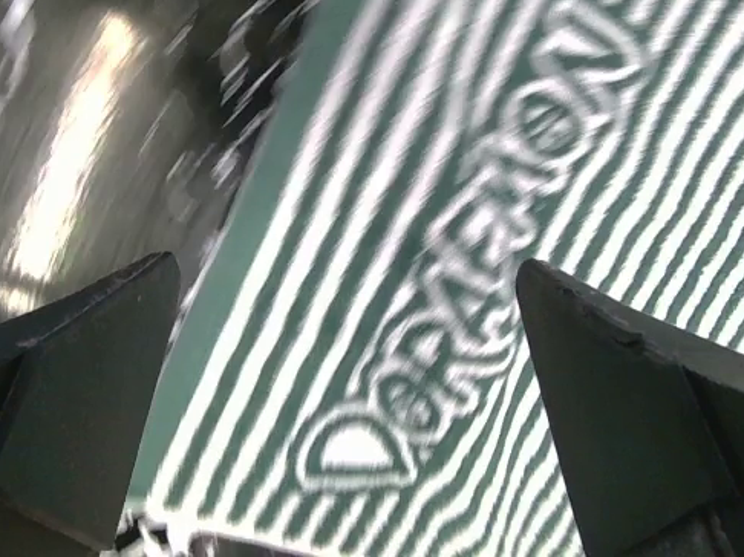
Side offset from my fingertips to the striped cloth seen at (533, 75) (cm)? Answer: right: 8.0 cm
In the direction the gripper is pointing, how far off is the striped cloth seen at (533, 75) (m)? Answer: 0.130 m
